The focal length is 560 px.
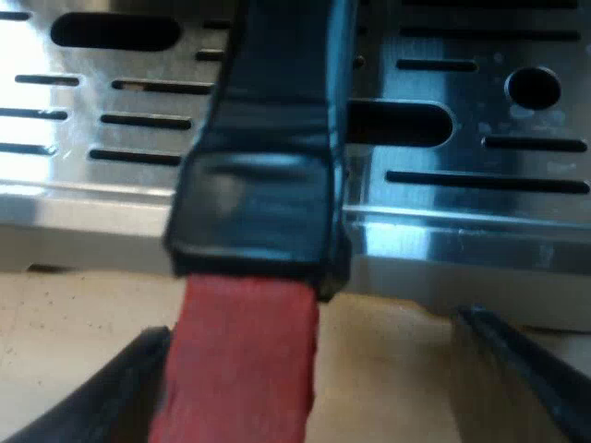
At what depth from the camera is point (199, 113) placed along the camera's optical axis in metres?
0.22

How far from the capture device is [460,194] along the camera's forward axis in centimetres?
19.5

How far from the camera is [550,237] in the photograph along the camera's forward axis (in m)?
0.18

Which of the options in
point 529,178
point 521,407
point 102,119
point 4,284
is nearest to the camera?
point 521,407

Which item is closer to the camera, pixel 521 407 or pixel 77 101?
pixel 521 407

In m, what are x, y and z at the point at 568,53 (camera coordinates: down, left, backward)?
(-0.067, -0.099, -0.213)

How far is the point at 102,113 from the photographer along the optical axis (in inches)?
8.71

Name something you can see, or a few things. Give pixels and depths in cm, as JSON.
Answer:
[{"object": "slotted tray", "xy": [462, 175], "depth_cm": 19.7}]

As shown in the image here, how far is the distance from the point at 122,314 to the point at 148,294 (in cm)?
1.3

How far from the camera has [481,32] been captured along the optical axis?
0.730 feet

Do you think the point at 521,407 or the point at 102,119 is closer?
the point at 521,407

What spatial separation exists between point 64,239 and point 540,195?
17.1 cm

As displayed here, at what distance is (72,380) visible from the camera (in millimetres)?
237

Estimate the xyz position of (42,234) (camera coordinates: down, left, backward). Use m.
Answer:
(0.001, 0.097, -0.212)

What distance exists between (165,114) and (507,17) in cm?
13.9

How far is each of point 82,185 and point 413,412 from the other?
152 millimetres

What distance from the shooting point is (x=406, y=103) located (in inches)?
8.35

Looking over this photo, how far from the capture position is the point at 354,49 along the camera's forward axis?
220 mm
